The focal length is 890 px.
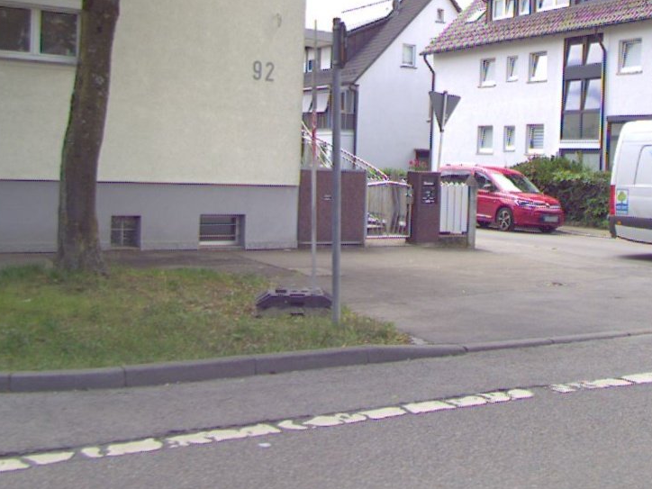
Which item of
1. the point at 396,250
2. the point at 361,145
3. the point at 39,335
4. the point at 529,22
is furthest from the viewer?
the point at 361,145

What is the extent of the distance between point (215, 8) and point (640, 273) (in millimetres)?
7600

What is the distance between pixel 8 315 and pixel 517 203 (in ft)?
58.8

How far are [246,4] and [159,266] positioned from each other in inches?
211

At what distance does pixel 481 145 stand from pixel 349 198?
2280 centimetres

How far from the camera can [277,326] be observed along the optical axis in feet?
26.4

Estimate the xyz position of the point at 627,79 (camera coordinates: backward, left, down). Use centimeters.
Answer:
(-2989, -1045, -547)

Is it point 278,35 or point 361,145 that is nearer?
point 278,35

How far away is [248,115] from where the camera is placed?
14.4 m

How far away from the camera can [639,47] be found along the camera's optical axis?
96.1 ft

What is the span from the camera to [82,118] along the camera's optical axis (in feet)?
31.8

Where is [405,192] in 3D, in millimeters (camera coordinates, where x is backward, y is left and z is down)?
(-16138, -1474, -928)

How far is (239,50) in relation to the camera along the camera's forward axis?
14153 mm

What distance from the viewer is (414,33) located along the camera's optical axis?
159ft

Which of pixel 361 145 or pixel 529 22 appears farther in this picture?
pixel 361 145

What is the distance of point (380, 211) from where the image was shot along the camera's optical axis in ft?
63.8

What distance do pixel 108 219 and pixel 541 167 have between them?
17.1m

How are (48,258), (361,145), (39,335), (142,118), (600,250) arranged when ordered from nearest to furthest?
(39,335) < (48,258) < (142,118) < (600,250) < (361,145)

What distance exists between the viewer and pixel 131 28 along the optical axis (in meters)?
13.4

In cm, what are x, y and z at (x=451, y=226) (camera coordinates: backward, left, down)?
(-1699, -244, -35)

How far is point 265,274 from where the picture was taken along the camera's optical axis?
11.0m

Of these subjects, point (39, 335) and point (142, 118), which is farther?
point (142, 118)

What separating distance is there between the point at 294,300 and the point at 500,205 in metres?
16.6
